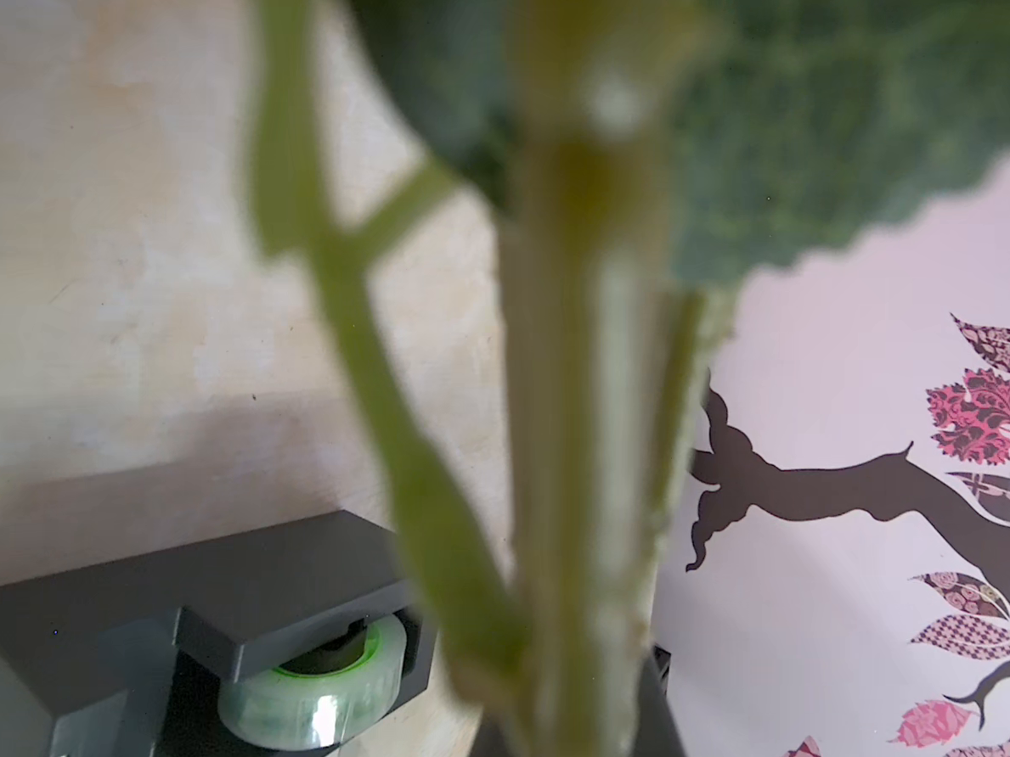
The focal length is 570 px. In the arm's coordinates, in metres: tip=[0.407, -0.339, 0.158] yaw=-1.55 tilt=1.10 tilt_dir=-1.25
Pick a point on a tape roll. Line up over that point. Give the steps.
Tape roll: pixel (284, 709)
Where the gripper would land: (128, 452)
Gap right in the image ≈ 0.002 m
Gap up in the image ≈ -0.055 m
Image right, in the arm's axes = (cos(yaw), sin(yaw)) = (cos(-1.55), sin(-1.55)) = (0.021, -1.000)
Image up, in the arm's axes = (-sin(yaw), cos(yaw)) = (1.000, 0.021)
Move = gap right × image right + gap up × image up = 0.002 × (0.021, -1.000) + (-0.055) × (1.000, 0.021) = (-0.055, -0.003) m
Goal = tip + move = (0.407, -0.339) + (-0.055, -0.003) = (0.352, -0.342) m
Distance to move = √((-0.055)² + (-0.003)²) = 0.055 m
Lined up already (within 0.02 m)? 0.055 ≥ 0.02, so no
